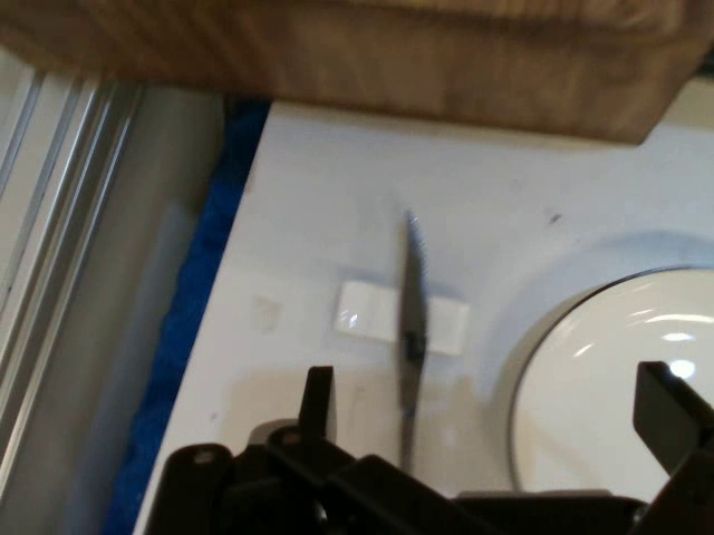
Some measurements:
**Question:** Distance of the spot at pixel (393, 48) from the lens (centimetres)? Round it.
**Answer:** 32 cm

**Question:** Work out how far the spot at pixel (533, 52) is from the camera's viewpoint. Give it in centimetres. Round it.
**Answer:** 29 cm

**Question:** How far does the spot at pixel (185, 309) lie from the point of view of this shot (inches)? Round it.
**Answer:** 25 in

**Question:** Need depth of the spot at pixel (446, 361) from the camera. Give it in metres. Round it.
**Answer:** 0.39 m

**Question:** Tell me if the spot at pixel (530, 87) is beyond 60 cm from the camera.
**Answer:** no

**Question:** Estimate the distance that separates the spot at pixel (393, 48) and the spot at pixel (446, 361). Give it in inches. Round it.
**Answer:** 7 in

